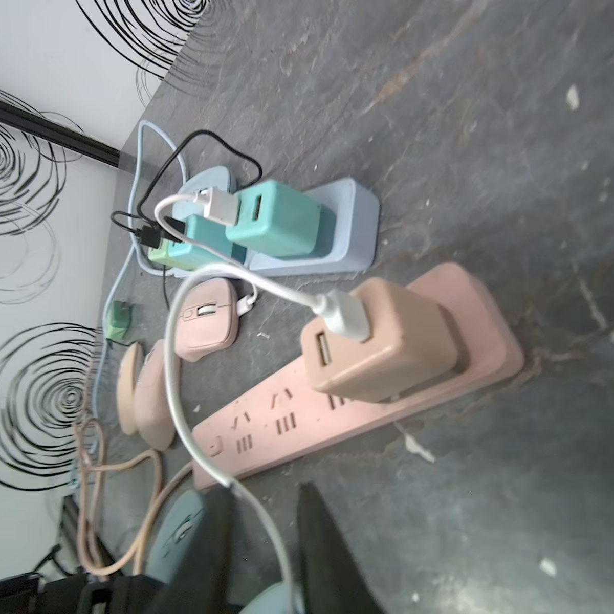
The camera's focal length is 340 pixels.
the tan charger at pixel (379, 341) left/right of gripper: right
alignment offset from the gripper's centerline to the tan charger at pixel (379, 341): right by 3.3 cm and up by 3.3 cm
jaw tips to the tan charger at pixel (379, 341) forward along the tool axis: 2.5 cm
